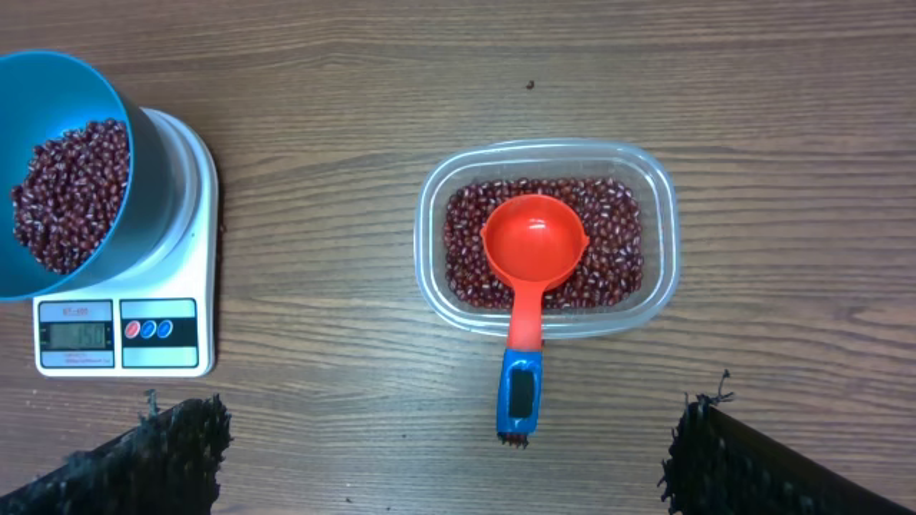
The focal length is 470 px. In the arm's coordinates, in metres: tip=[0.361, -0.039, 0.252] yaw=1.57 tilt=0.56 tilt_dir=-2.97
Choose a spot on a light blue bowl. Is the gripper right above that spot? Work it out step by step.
Light blue bowl: pixel (59, 95)
Where the gripper would land: (491, 342)
Gap right in the picture ≈ -0.320 m
Gap up in the picture ≈ 0.183 m
Picture right, in the arm's axes = (cos(yaw), sin(yaw)) = (cos(1.57), sin(1.57)) = (0.001, 1.000)
Picture up, in the arm's axes = (-sin(yaw), cos(yaw)) = (-1.000, 0.001)
Move = gap right × picture right + gap up × picture up = -0.320 × (0.001, 1.000) + 0.183 × (-1.000, 0.001) = (-0.183, -0.320) m
Goal = tip + move = (0.361, -0.039) + (-0.183, -0.320) = (0.178, -0.359) m
Length of the move = √((-0.183)² + (-0.320)²) = 0.369 m
Lined up (within 0.02 m)? 0.369 ≥ 0.02, so no
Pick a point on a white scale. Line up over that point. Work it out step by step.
White scale: pixel (125, 328)
Where the gripper would land: (491, 342)
Gap right in the picture ≈ -0.294 m
Gap up in the picture ≈ 0.008 m
Picture right, in the arm's axes = (cos(yaw), sin(yaw)) = (cos(1.57), sin(1.57)) = (0.001, 1.000)
Picture up, in the arm's axes = (-sin(yaw), cos(yaw)) = (-1.000, 0.001)
Move = gap right × picture right + gap up × picture up = -0.294 × (0.001, 1.000) + 0.008 × (-1.000, 0.001) = (-0.008, -0.294) m
Goal = tip + move = (0.361, -0.039) + (-0.008, -0.294) = (0.353, -0.333) m
Length of the move = √((-0.008)² + (-0.294)²) = 0.294 m
Lined up already (within 0.02 m)? 0.294 ≥ 0.02, so no
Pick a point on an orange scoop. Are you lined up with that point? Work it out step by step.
Orange scoop: pixel (536, 241)
Where the gripper would land: (491, 342)
Gap right in the picture ≈ 0.031 m
Gap up in the picture ≈ 0.070 m
Picture right, in the arm's axes = (cos(yaw), sin(yaw)) = (cos(1.57), sin(1.57)) = (0.001, 1.000)
Picture up, in the arm's axes = (-sin(yaw), cos(yaw)) = (-1.000, 0.001)
Move = gap right × picture right + gap up × picture up = 0.031 × (0.001, 1.000) + 0.070 × (-1.000, 0.001) = (-0.070, 0.031) m
Goal = tip + move = (0.361, -0.039) + (-0.070, 0.031) = (0.291, -0.008) m
Length of the move = √((-0.070)² + 0.031²) = 0.077 m
Lined up (within 0.02 m)? 0.077 ≥ 0.02, so no
